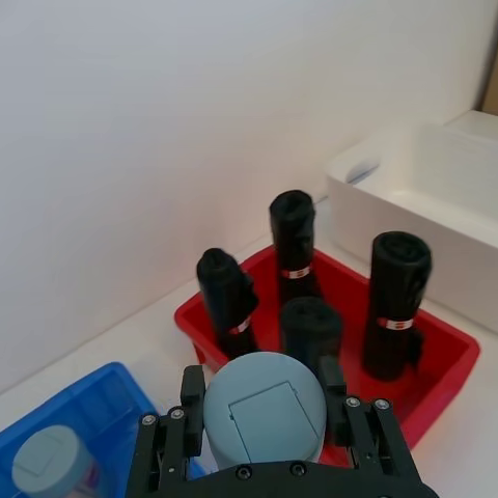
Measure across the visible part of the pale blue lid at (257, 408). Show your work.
Actual span ≈ 5.0 cm
Opposite edges: (203, 414), (325, 402)
Span in pixels = √((325 - 203)² + (414 - 402)²) = 123 px
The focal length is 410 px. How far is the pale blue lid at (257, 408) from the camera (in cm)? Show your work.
Distance = focal length · actual span / span in pixels = 410 · 5.0 / 123 = 16.7 cm
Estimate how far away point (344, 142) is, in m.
0.645
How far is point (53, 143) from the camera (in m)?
0.371
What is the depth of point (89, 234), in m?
0.436
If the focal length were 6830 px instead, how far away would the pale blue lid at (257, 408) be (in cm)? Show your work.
Distance = focal length · actual span / span in pixels = 6830 · 5.0 / 123 = 277.6 cm
